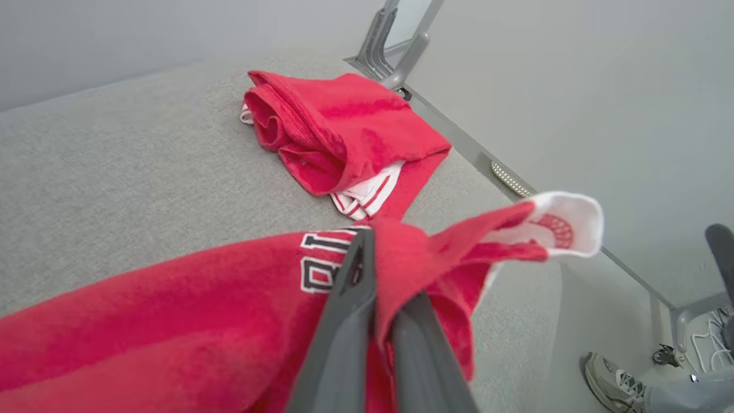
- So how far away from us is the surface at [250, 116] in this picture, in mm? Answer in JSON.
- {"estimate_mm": 355}
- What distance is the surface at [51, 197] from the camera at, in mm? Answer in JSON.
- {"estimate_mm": 237}
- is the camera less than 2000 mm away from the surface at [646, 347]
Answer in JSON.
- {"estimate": true}
